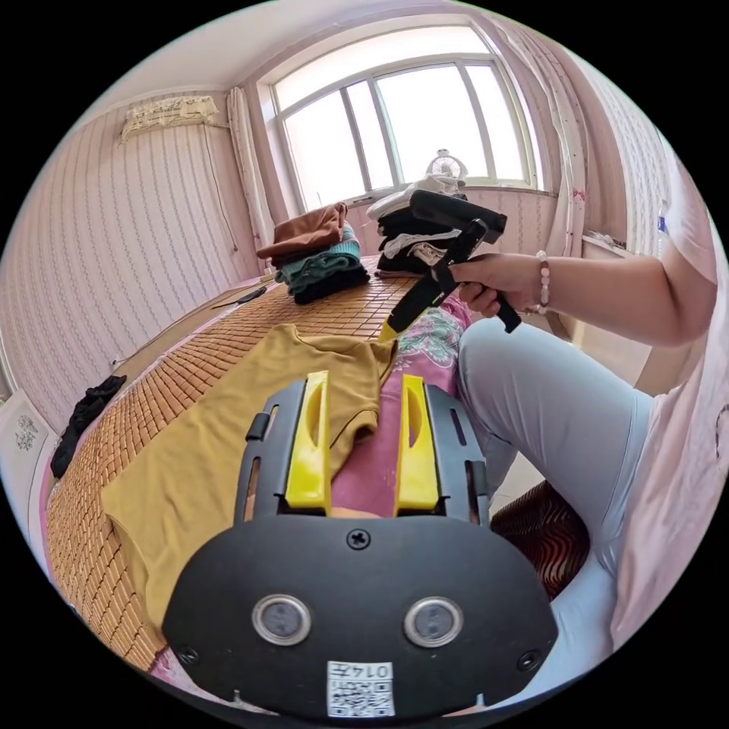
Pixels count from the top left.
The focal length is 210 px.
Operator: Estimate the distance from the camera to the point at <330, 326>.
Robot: 496 mm
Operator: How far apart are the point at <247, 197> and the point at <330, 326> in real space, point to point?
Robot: 2521 mm
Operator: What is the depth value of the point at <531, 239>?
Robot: 1156 mm
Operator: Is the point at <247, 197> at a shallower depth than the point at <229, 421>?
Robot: No
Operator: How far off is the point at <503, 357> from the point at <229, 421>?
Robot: 451 mm
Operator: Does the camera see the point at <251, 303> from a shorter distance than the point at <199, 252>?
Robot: Yes
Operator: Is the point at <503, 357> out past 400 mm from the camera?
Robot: No
